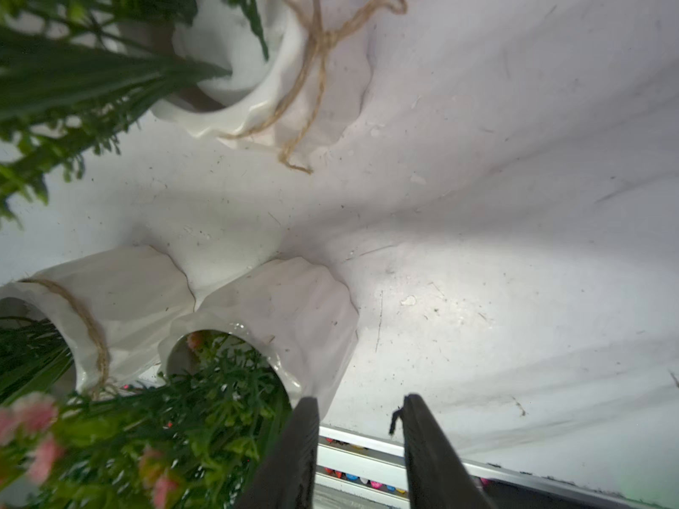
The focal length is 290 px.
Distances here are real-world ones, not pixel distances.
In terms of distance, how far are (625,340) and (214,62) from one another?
249 millimetres

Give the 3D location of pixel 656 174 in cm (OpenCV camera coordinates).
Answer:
(15.7, -3.7, 13.0)

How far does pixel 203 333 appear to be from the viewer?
138 mm

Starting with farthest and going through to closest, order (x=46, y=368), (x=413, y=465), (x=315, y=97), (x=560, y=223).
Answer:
(x=46, y=368)
(x=560, y=223)
(x=315, y=97)
(x=413, y=465)

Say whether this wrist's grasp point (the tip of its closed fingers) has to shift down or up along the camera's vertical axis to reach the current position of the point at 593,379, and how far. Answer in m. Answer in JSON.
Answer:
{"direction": "down", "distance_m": 0.021}

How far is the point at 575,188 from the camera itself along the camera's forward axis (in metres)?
0.14

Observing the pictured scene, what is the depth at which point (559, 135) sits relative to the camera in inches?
5.46

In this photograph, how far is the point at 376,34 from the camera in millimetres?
155

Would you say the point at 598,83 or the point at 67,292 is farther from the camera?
the point at 67,292

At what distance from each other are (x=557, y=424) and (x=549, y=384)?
1.09 inches

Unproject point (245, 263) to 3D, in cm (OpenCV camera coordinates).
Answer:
(-7.0, 0.6, 22.1)

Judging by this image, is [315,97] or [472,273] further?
[472,273]

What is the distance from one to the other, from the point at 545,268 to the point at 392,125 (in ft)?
0.38

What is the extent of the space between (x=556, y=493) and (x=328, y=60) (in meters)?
0.28

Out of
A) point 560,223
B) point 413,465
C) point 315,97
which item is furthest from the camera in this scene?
point 560,223

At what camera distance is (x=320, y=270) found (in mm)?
192

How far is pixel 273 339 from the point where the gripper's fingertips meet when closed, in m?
0.04

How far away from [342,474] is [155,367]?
19.4 cm

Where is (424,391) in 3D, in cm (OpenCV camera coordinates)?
(6.0, 9.0, 19.9)

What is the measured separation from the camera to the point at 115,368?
0.636 ft

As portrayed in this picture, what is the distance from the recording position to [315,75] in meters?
0.11

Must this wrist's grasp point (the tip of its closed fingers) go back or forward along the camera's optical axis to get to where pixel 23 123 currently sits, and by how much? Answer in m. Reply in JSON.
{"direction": "back", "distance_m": 0.020}

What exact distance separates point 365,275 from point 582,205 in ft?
0.42

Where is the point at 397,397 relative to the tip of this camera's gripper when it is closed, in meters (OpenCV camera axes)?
(0.036, 0.048, 0.111)

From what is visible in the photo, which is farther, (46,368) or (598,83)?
(46,368)

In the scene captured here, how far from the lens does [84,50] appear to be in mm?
85

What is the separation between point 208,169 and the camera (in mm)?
211
